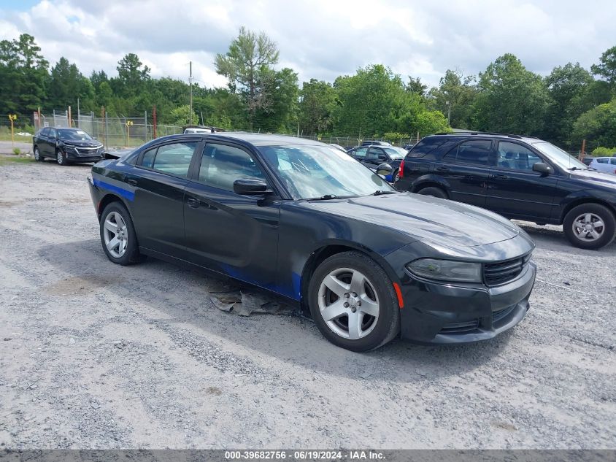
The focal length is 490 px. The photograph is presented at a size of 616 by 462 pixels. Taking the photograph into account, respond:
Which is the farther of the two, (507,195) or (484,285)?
(507,195)

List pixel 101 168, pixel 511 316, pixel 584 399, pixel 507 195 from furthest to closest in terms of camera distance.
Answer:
pixel 507 195
pixel 101 168
pixel 511 316
pixel 584 399

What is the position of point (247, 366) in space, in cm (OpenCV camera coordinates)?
(-42, 95, 341)

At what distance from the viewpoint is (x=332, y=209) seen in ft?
13.0

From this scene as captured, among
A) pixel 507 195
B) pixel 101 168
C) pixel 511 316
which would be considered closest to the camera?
pixel 511 316

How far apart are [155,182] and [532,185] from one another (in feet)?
20.8

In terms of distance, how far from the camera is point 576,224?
801 cm

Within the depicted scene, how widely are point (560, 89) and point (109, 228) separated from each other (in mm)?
68530

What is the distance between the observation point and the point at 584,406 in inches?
120

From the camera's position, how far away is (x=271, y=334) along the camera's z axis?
397 cm

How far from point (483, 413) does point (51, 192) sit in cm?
1174

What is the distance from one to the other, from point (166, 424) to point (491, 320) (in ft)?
7.48

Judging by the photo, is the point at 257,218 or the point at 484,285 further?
the point at 257,218

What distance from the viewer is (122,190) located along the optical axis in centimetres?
556

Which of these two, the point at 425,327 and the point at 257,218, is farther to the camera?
the point at 257,218

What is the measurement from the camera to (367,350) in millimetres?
3592

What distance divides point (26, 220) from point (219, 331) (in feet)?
19.8

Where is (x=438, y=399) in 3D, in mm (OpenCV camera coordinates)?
(824, 1066, 3085)

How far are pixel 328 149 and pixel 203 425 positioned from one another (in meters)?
3.24

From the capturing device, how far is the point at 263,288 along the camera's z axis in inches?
168

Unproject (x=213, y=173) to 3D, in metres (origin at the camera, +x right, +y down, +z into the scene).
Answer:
(-0.91, -0.56, 4.72)

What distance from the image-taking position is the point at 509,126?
6579 centimetres

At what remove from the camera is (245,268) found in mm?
4329
